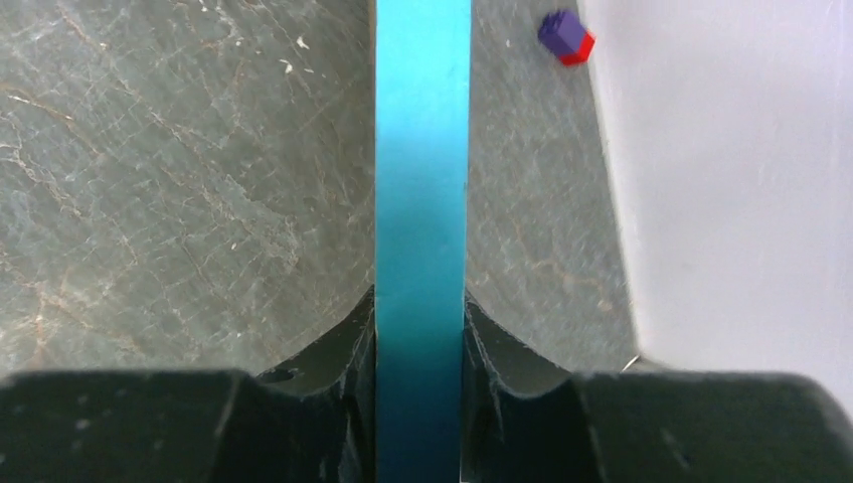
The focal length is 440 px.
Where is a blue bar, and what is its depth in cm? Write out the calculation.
Position in the image: (421, 27)
Edges: (376, 240), (464, 242)
Span in pixels = sqrt((464 - 376)**2 + (242 - 240)**2) = 88 px
True span ~ 2.1 cm
Distance from the camera = focal length * true span / span in pixels = 440 * 2.1 / 88 = 10.5 cm
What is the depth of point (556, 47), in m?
0.504
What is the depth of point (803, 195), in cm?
45.6
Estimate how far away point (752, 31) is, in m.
0.427
